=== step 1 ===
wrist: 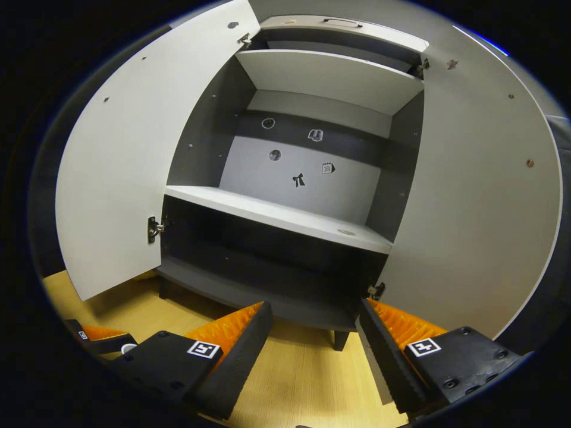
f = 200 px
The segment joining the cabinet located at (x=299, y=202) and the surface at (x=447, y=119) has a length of 0.436 metres.
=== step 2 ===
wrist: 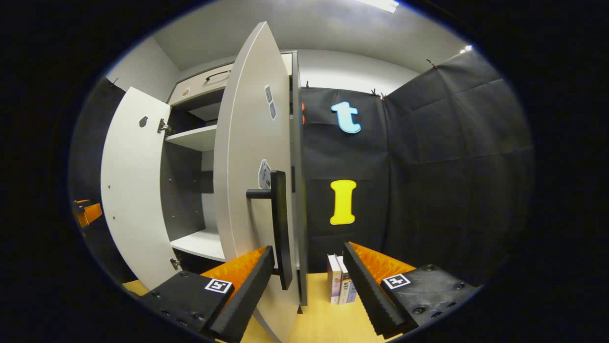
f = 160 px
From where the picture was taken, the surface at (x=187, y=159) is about 0.545 metres away.
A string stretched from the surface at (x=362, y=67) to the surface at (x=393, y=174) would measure 1.304 metres.
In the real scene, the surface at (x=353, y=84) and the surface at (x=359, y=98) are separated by 0.242 metres, point to point.
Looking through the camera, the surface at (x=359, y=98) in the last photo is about 1.087 metres away.
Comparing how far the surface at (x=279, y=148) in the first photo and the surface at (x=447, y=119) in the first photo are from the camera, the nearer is the surface at (x=447, y=119) in the first photo.
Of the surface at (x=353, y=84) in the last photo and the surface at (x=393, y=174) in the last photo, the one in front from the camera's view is the surface at (x=393, y=174) in the last photo.
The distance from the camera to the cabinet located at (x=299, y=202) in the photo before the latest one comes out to 0.537 metres.
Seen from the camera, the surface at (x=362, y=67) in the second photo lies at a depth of 1.231 metres.
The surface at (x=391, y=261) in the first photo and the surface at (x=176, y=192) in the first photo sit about 0.415 metres from each other.
